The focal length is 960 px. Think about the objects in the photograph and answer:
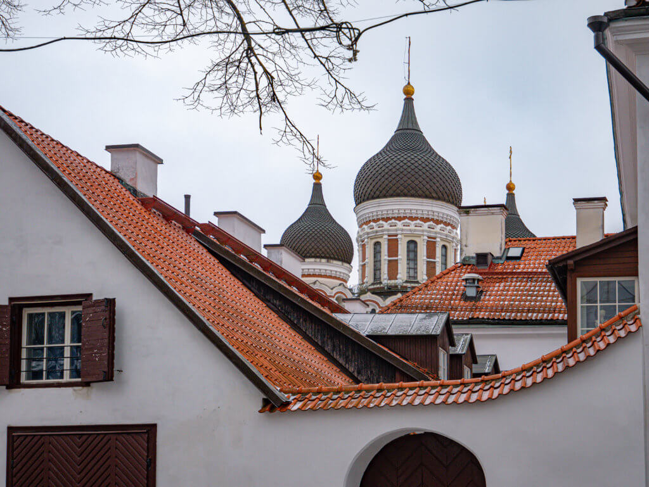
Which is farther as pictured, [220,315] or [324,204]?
[324,204]

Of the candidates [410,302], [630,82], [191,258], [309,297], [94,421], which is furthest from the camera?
[410,302]

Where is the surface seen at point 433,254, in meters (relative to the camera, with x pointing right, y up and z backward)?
(6.34, -0.66, -55.62)

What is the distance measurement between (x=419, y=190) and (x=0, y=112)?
44225mm

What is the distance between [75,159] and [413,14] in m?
9.43

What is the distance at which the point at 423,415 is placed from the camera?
11.0 meters

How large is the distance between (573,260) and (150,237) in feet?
23.2

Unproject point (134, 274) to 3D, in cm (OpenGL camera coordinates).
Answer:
(-253, -41, -1274)

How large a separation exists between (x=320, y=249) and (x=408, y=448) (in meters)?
51.3

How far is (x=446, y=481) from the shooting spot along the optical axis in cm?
1173

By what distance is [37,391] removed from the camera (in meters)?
12.8

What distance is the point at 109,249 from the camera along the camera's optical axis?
507 inches

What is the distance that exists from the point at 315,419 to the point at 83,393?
3245mm

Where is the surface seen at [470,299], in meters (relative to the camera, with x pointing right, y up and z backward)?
(4.28, -1.63, -28.09)

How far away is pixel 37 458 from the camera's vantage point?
491 inches

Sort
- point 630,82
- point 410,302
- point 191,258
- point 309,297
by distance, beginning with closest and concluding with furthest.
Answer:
point 630,82
point 191,258
point 309,297
point 410,302

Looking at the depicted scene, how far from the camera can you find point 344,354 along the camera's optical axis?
1709cm

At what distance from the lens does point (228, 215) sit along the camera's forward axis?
20875 mm

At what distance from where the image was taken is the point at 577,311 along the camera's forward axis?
651 inches

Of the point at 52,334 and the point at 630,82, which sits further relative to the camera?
the point at 52,334

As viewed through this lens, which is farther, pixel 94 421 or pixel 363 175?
pixel 363 175

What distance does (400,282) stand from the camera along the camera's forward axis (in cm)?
5434

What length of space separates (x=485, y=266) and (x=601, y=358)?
19.3 m
